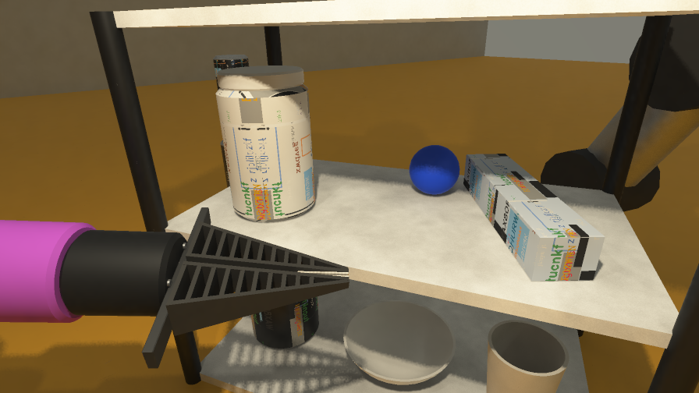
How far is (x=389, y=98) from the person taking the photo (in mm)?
2289

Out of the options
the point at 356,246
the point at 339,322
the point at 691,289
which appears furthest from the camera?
the point at 339,322

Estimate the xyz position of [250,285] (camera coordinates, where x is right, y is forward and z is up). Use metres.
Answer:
(-0.069, 0.271, -0.062)

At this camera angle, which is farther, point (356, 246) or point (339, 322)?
point (339, 322)

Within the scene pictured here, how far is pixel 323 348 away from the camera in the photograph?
499 millimetres

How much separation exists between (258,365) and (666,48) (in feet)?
1.94

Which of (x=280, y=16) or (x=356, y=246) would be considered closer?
(x=280, y=16)

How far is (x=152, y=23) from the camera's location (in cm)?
30.1

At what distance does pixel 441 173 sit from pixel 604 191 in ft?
0.65

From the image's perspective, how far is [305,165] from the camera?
1.284 feet

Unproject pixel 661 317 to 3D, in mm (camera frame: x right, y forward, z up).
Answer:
(206, 258, -80)

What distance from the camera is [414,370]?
0.46 metres

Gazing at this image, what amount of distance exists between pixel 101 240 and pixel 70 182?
3.546ft

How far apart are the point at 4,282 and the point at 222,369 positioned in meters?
0.30

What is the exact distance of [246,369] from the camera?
1.547 ft

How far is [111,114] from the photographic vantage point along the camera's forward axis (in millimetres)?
2035

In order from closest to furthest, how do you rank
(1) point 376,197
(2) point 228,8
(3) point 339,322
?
(2) point 228,8 < (1) point 376,197 < (3) point 339,322

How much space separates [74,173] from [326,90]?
67.79 inches

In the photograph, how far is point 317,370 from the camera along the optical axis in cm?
46.7

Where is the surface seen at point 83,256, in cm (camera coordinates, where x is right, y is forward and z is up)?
(-16.4, 24.0, -3.7)

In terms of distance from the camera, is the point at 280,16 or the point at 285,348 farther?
the point at 285,348

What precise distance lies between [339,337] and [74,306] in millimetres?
340

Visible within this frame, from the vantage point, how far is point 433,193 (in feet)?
1.45
